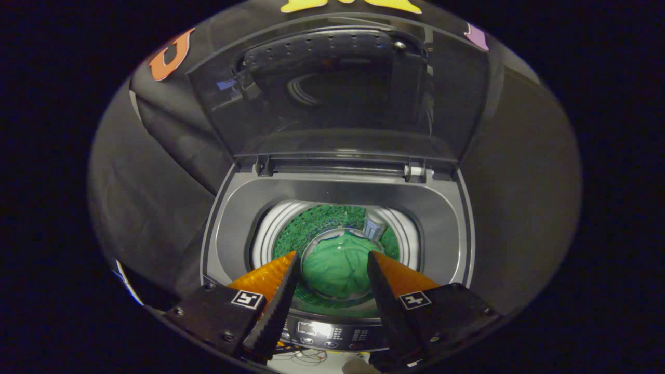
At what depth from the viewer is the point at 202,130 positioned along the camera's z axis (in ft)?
1.640

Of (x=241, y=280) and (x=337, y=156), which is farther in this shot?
(x=337, y=156)

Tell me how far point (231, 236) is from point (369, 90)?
29.1 centimetres

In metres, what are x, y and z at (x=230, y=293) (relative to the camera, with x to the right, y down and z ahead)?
(-0.058, 0.066, 0.058)

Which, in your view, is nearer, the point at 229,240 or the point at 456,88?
the point at 456,88

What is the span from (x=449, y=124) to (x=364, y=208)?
18.6 centimetres

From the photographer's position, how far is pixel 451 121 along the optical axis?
5.99 inches

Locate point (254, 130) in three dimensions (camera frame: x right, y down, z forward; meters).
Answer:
(-0.116, -0.092, 0.200)

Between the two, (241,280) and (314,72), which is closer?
(241,280)

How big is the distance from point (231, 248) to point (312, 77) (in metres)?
0.279

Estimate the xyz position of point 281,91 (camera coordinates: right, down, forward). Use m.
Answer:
(-0.064, -0.127, 0.152)

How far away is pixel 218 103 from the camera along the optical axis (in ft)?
0.513

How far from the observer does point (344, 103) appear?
167 millimetres

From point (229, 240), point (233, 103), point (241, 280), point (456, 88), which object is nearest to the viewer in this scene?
point (241, 280)

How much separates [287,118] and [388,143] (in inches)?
5.27

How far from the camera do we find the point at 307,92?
6.09 inches

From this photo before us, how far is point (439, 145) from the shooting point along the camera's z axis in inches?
7.26

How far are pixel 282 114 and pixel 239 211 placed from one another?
18.1cm

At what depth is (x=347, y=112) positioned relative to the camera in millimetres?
177

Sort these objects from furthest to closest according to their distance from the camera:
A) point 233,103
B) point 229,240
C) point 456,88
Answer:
point 229,240 → point 233,103 → point 456,88

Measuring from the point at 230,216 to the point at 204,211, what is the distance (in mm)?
839

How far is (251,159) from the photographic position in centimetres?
24.3

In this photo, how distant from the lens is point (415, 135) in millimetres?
186
